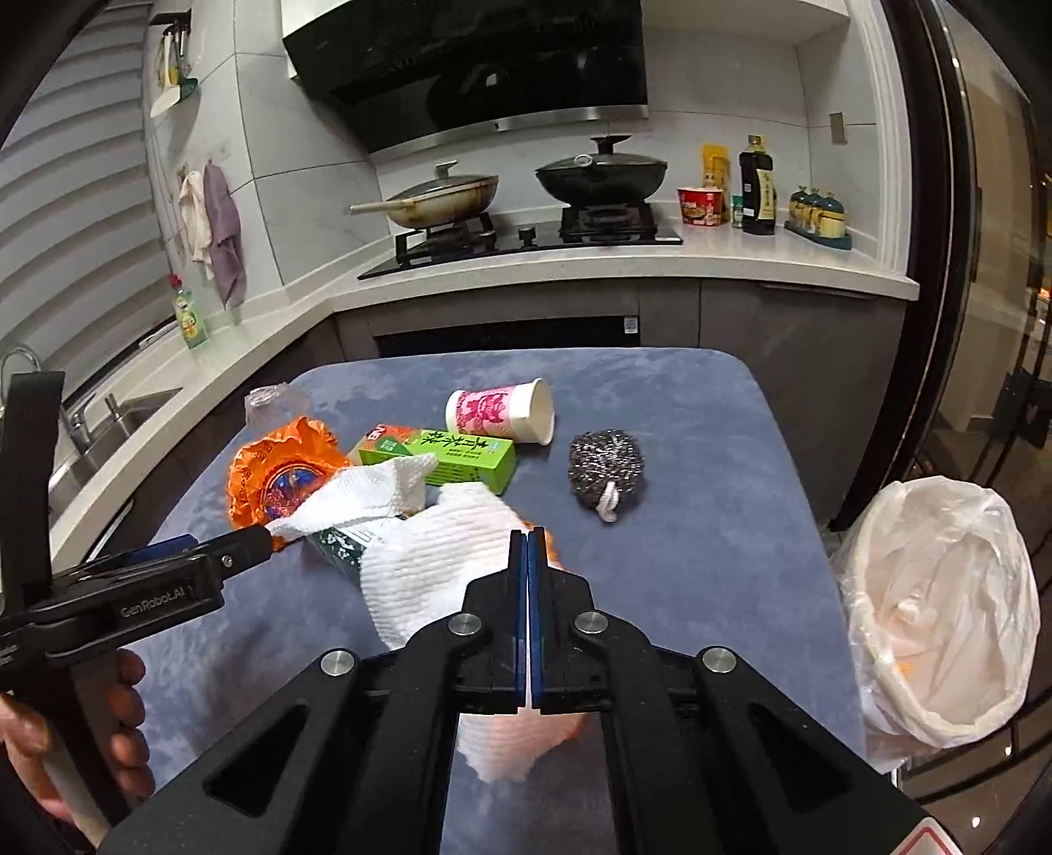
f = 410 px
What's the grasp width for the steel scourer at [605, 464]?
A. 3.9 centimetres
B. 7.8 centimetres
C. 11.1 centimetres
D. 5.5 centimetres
D
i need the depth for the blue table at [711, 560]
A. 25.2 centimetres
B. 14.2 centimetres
A
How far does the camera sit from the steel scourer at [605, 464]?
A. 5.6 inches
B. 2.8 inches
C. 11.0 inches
C
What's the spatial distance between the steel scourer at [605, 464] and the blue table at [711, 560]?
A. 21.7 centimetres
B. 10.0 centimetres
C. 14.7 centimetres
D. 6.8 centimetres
B
